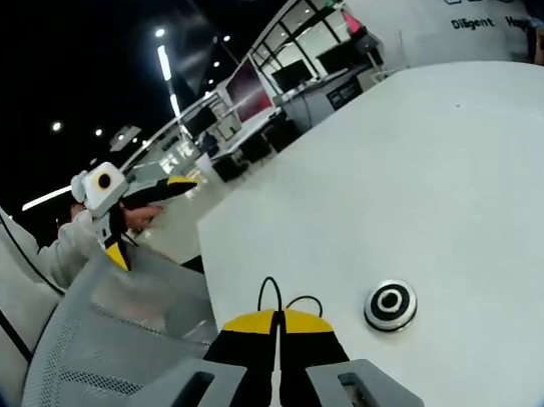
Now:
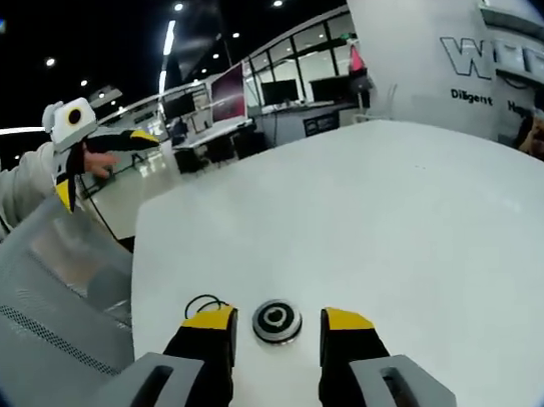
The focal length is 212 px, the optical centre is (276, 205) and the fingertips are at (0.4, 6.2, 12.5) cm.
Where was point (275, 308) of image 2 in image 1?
[387, 291]
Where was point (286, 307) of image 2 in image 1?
[399, 288]
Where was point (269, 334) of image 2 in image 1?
[386, 322]
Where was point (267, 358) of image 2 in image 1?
[386, 349]
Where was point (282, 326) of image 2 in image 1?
[398, 311]
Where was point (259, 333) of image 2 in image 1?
[374, 323]
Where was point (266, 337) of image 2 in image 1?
[383, 326]
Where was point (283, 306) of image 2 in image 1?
[395, 287]
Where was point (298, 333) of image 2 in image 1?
[414, 316]
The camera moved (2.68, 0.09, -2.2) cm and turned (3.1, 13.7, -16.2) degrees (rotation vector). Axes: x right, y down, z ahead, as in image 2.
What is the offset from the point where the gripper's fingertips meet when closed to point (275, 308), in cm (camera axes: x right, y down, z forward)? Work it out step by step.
Match in image 1: (387, 291)
Lens distortion: too large to triangulate
Depth ~ 16.8 cm
Right of the camera ~ -0.1 cm
Down from the camera ~ 9.0 cm
Offset = (right, down, depth) - fingertips = (-0.1, 9.0, 16.8) - (0.4, 6.2, 12.5) = (-0.5, 2.8, 4.3) cm
Between the fingers? no
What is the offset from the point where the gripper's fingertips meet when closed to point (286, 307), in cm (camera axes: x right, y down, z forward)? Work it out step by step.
Match in image 1: (399, 288)
Lens distortion: too large to triangulate
Depth ~ 16.8 cm
Right of the camera ~ 0.9 cm
Down from the camera ~ 8.9 cm
Offset = (right, down, depth) - fingertips = (0.9, 8.9, 16.8) - (0.4, 6.2, 12.5) = (0.5, 2.7, 4.3) cm
Between the fingers? no
